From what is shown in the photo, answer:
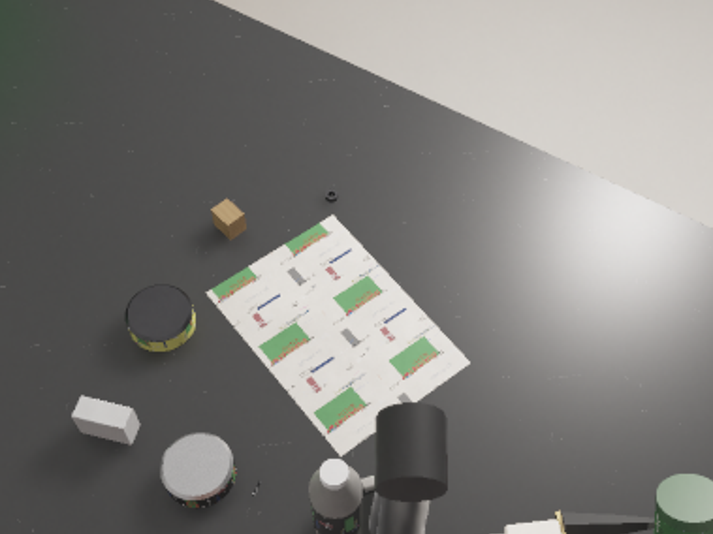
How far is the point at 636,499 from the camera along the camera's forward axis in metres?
1.164

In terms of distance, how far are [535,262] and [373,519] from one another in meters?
0.534

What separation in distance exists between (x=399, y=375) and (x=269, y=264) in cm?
24.2

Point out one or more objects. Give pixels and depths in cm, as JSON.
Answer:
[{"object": "block", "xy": [228, 219], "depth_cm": 135.3}, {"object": "bottle", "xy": [335, 502], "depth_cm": 104.0}, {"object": "box", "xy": [106, 420], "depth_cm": 117.8}]

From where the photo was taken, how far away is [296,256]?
4.464 ft

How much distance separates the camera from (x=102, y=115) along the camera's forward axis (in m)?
1.500

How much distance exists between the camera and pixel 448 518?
115.5cm

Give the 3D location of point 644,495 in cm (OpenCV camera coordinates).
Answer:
(34.9, 27.7, 116.6)

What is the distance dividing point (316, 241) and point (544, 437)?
41.3cm

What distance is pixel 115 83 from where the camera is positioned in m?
1.535

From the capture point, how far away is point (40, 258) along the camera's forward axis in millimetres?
1362

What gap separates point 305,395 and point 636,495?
16.78 inches

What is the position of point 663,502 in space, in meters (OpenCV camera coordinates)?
(0.317, 0.244, 0.994)

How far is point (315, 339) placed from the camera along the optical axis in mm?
1290

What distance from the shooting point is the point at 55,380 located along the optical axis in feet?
4.138
